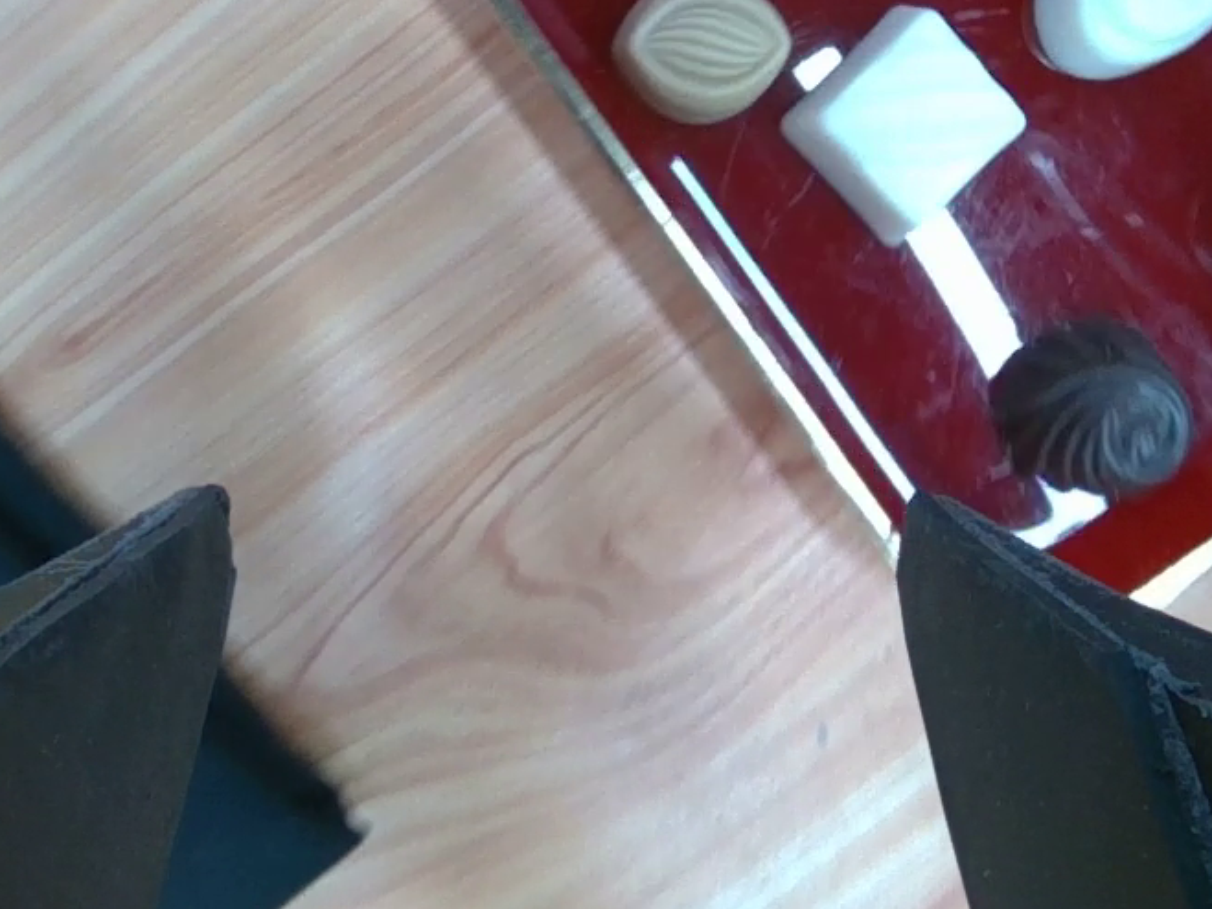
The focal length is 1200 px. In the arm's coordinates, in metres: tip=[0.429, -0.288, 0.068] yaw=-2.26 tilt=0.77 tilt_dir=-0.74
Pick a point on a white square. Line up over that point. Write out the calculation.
White square: at (909, 118)
Where the gripper would land: (552, 460)
Gap right in the picture ≈ 0.053 m
Gap up in the picture ≈ 0.055 m
Picture right, in the arm's axes = (cos(yaw), sin(yaw)) = (cos(-2.26), sin(-2.26)) = (-0.636, -0.772)
Picture up, in the arm's axes = (-sin(yaw), cos(yaw)) = (0.772, -0.636)
Move = gap right * picture right + gap up * picture up = 0.053 * (-0.636, -0.772) + 0.055 * (0.772, -0.636) = (0.009, -0.076) m
New position = tip + move = (0.429, -0.288) + (0.009, -0.076) = (0.438, -0.364) m
Length of the move = sqrt(0.009^2 + (-0.076)^2) = 0.077 m
Lined up already (within 0.02 m)? 0.077 >= 0.02, so no
